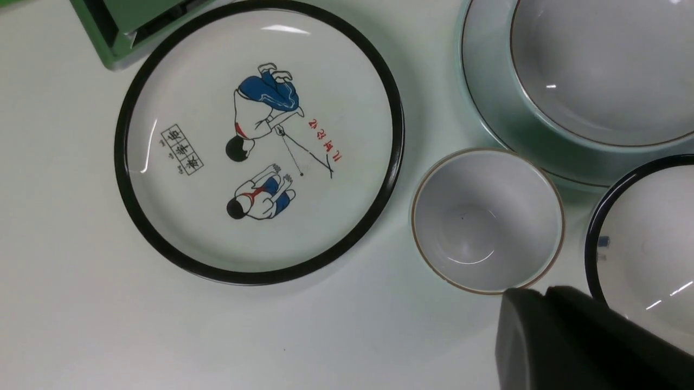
What's the z-distance of point (220, 31) from the camera?
~33.1 cm
Where in the image can you see any cup?
(487, 219)
Tell me how far into the scene point (246, 188) sits, measured from the camera.
~32.2 cm
